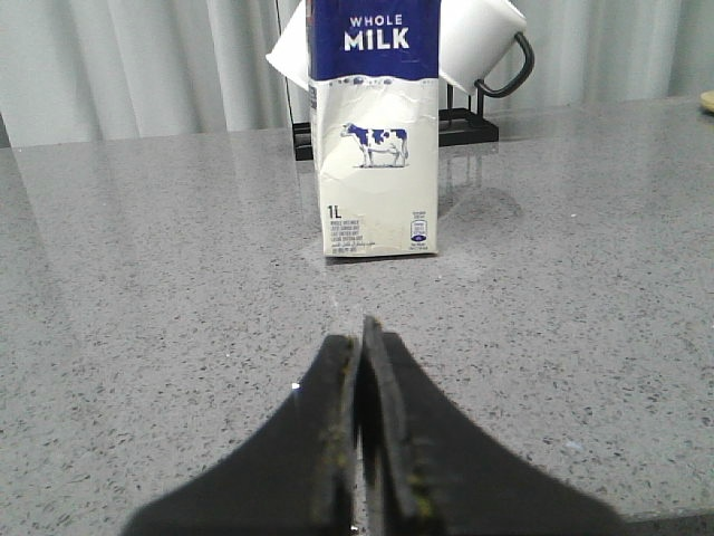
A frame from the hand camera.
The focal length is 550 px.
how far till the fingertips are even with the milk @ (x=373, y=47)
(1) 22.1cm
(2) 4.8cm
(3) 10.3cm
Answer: 1
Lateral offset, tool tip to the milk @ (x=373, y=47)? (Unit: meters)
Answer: right: 0.012m
